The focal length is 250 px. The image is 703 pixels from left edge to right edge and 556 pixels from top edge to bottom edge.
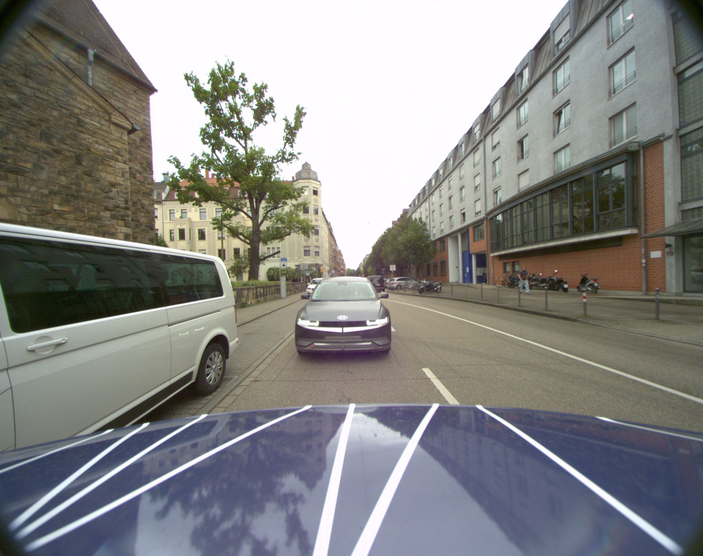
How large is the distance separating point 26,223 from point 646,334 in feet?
54.3

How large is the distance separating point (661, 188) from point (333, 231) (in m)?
72.3

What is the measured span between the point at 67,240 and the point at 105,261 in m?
7.86

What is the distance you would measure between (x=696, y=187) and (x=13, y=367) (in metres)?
19.2

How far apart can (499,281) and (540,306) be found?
39.9 feet

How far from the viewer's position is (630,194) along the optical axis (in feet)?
39.8

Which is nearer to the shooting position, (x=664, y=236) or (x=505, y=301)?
(x=664, y=236)

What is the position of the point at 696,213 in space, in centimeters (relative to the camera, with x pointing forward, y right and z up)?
(1041, 1447, 283)

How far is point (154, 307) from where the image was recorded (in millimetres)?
2552

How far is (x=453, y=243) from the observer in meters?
36.1

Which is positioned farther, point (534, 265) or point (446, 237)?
point (446, 237)

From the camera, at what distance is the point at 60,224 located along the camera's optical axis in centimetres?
696

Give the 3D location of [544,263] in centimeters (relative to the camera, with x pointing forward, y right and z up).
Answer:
(1826, 1414, 128)

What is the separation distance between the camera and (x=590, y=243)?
14664 mm

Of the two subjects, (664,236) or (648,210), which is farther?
(648,210)

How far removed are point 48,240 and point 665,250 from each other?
2285 cm

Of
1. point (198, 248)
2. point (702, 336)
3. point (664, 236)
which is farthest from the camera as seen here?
point (198, 248)

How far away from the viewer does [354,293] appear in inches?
259

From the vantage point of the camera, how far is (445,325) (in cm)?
857

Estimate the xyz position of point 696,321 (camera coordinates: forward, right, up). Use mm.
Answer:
(7320, 10204, -1197)

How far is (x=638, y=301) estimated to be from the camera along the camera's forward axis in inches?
416

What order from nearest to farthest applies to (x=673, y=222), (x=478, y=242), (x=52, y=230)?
(x=52, y=230)
(x=673, y=222)
(x=478, y=242)

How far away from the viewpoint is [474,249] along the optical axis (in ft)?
93.5
